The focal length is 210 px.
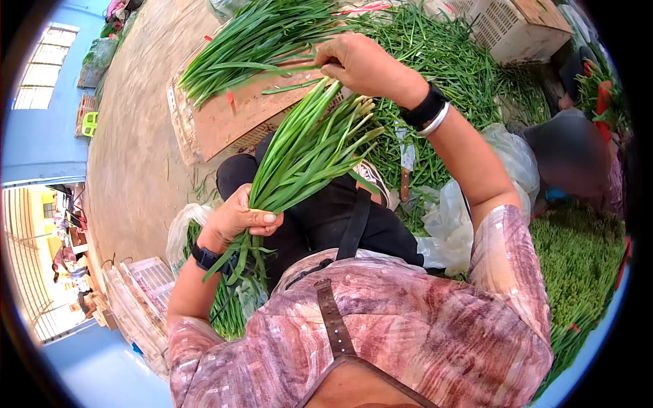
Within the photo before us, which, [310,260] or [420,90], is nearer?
[420,90]

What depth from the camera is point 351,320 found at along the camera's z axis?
182 mm

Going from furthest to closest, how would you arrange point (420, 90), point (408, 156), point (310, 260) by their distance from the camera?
point (408, 156) → point (310, 260) → point (420, 90)

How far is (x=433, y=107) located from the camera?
185 millimetres

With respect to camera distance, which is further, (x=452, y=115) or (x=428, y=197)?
(x=428, y=197)

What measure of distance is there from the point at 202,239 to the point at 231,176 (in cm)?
15.5

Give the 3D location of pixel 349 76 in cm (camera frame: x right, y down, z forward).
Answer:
(3.1, -12.6, 20.0)

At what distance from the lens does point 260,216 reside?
26.2 cm

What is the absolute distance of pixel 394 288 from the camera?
19.8cm

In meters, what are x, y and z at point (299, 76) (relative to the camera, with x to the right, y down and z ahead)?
(-0.048, -0.249, 0.401)

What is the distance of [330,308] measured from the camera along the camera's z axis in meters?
0.207

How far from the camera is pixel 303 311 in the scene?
0.703 ft

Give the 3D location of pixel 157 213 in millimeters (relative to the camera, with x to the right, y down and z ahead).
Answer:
(-1052, 137, 1033)

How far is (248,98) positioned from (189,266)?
37.6 cm

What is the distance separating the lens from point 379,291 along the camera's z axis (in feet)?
0.686

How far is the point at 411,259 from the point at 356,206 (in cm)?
14.5

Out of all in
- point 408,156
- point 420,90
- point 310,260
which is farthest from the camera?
point 408,156

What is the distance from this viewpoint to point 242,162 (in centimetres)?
41.5

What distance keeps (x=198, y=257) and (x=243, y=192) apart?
12.6 cm

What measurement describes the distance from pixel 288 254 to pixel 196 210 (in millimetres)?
367

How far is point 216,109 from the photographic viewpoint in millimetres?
452

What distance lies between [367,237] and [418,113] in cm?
23.5
